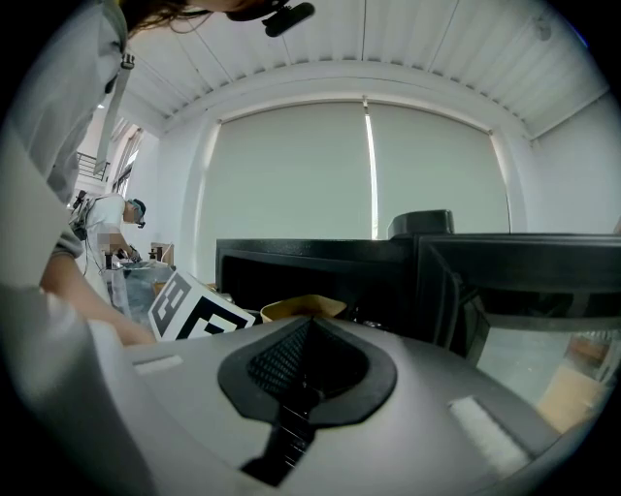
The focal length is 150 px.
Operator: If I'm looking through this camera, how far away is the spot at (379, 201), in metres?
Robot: 1.105 metres
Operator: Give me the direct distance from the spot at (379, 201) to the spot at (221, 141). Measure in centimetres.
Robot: 185.8 centimetres
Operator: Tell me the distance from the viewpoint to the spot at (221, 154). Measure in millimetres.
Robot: 1354 millimetres
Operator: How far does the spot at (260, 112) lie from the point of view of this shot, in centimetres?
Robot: 129.6 centimetres
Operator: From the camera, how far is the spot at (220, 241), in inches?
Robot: 11.5 inches
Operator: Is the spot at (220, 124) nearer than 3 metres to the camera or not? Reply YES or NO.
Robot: YES
